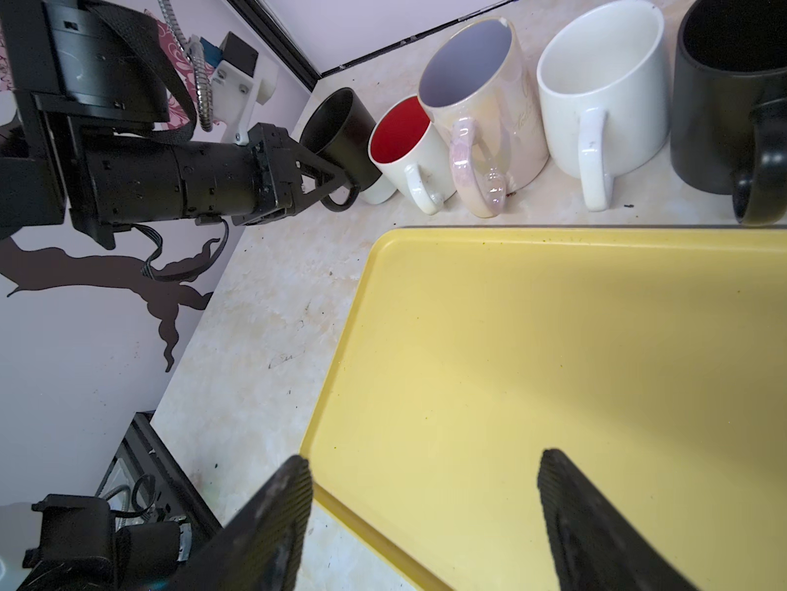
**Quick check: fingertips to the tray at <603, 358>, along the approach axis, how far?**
12 cm.

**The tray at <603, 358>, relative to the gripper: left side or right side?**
Right.

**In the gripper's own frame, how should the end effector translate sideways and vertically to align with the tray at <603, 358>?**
Right: 13 cm; down: 6 cm.

